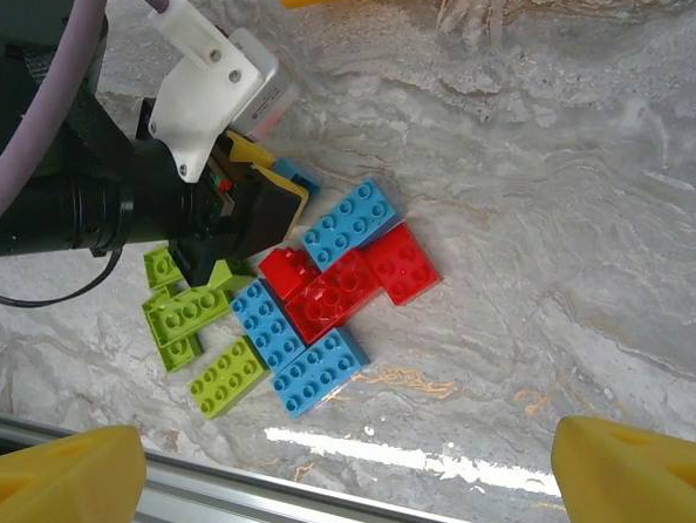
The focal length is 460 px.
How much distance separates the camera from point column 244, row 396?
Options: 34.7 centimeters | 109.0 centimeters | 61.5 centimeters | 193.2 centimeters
34.7 centimeters
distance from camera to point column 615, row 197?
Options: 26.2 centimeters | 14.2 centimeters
26.2 centimeters
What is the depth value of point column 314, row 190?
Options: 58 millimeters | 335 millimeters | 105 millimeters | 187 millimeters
335 millimeters
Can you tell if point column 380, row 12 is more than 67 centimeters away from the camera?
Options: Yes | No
No
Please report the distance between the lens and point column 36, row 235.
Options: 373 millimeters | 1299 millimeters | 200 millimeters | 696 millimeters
200 millimeters
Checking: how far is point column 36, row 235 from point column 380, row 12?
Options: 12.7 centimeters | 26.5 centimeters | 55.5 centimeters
26.5 centimeters
